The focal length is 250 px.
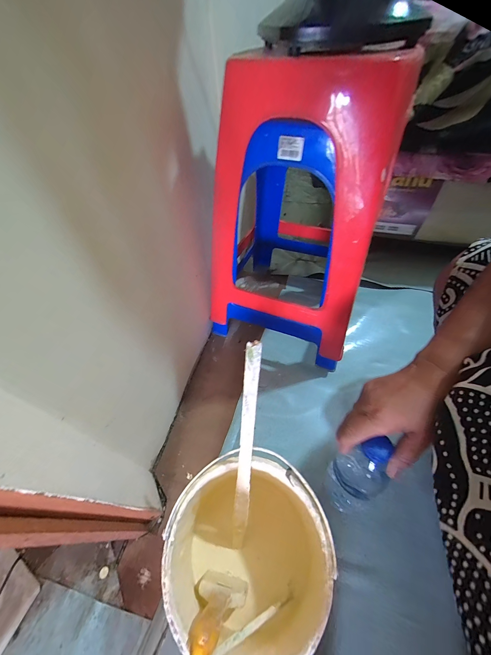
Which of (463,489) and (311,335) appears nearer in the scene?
(463,489)

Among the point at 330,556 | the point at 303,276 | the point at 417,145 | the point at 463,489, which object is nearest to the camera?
the point at 463,489

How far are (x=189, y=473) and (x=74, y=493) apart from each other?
282 mm

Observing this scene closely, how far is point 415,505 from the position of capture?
1.390 ft

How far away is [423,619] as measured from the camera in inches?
13.93

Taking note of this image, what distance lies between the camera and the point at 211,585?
0.317m

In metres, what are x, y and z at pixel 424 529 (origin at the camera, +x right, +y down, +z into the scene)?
(0.290, 0.326, 0.407)

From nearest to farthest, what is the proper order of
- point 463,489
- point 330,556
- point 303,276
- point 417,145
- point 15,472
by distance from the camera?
point 15,472 → point 463,489 → point 330,556 → point 417,145 → point 303,276

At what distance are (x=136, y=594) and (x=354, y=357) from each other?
60.4 centimetres

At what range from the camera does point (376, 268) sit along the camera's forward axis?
0.932 metres

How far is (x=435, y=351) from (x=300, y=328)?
0.937 feet

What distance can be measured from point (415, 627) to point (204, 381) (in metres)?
0.512

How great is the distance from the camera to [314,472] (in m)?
0.479

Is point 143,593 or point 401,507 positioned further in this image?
point 401,507

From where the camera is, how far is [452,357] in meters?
0.266

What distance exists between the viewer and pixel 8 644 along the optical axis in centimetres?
35.7

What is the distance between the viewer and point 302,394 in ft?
1.921

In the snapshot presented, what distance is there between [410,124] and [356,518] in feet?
2.590

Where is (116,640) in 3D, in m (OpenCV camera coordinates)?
(-0.180, 0.437, 0.352)

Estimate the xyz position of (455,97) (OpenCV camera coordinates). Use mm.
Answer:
(419, -460, 502)

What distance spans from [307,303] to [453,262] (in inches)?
15.93

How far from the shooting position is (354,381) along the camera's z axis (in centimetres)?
58.7

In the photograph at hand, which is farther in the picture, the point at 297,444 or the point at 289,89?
the point at 297,444
